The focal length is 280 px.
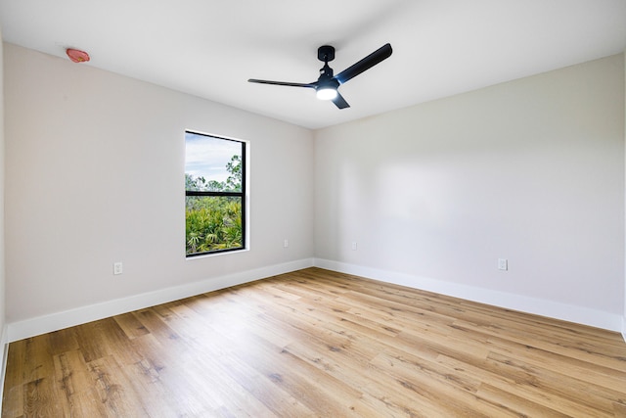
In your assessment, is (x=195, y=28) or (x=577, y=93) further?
(x=577, y=93)

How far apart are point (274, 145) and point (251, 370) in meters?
3.17

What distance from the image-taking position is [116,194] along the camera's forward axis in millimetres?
2787

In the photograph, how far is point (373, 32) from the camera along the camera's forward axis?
2111mm

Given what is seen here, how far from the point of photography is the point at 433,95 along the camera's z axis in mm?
3350

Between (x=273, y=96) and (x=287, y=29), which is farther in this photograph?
(x=273, y=96)

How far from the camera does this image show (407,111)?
375cm

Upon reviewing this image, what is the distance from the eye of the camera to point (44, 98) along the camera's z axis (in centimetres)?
241

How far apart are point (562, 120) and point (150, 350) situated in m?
4.15

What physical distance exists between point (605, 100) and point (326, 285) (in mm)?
3419

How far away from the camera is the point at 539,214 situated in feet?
9.23

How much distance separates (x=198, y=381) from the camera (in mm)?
1778

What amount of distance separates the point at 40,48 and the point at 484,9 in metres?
3.45

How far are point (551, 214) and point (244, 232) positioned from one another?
3.57 metres

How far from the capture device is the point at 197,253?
3.53m

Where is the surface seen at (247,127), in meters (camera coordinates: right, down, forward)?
(-0.91, -1.14, 3.93)

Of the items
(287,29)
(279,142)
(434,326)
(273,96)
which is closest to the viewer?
(287,29)

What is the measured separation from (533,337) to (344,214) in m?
2.72

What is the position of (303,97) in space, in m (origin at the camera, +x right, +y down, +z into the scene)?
(-0.11, -1.34, 3.37)

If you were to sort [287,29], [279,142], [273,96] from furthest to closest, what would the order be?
[279,142], [273,96], [287,29]

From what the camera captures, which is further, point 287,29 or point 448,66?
point 448,66

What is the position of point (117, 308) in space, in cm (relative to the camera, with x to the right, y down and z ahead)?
(-193, 99, 277)

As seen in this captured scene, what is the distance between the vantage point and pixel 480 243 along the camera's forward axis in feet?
10.4
